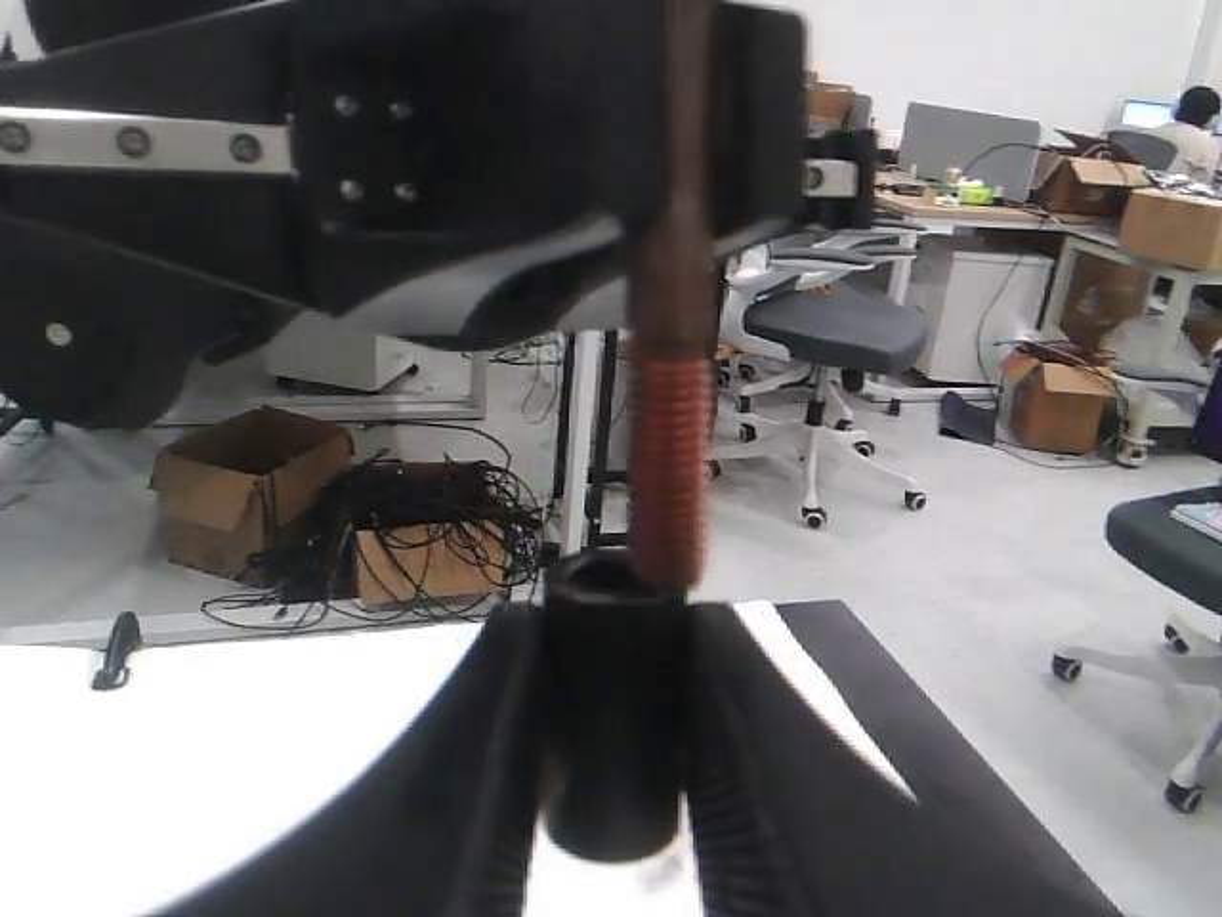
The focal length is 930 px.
From this photo, how wide is the cardboard box at (235, 482)?
Answer:
The estimated width of the cardboard box at (235, 482) is 332 mm.
Which is closer to the camera if you compare the cardboard box at (235, 482) and the bolt at (243, 148)?
Answer:
The nearer to the camera, of the cardboard box at (235, 482) and the bolt at (243, 148), is the bolt.
